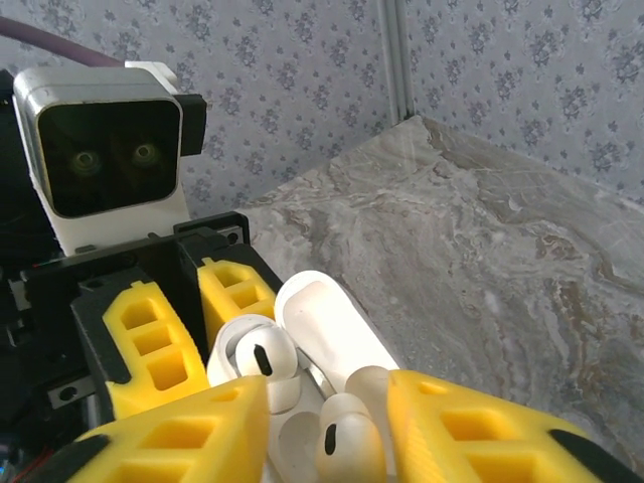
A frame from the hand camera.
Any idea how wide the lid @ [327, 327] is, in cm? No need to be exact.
2
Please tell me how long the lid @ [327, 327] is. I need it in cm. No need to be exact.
3
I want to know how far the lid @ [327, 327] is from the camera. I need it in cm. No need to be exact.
11
